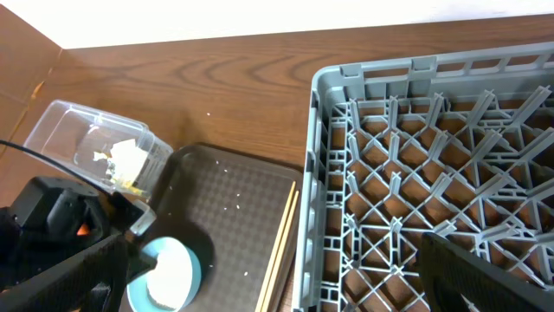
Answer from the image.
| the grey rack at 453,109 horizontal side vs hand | right |
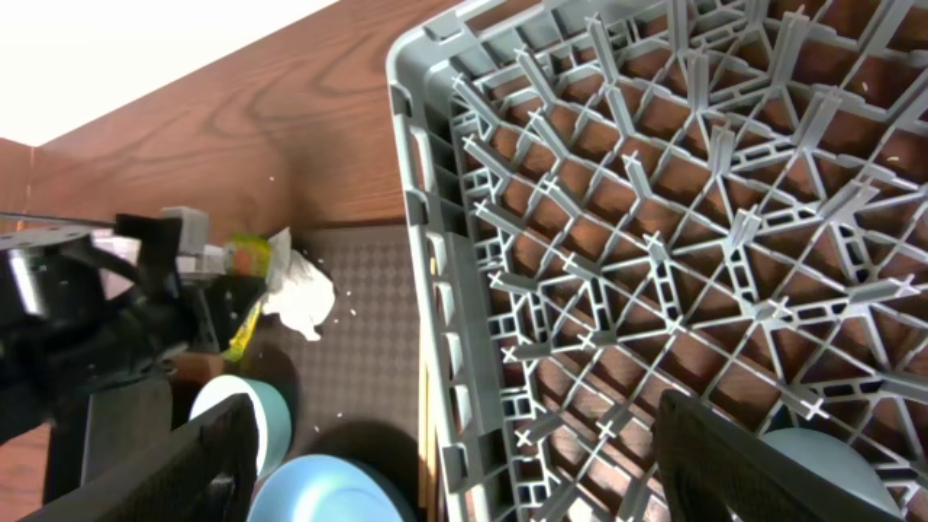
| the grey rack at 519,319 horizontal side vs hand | right |
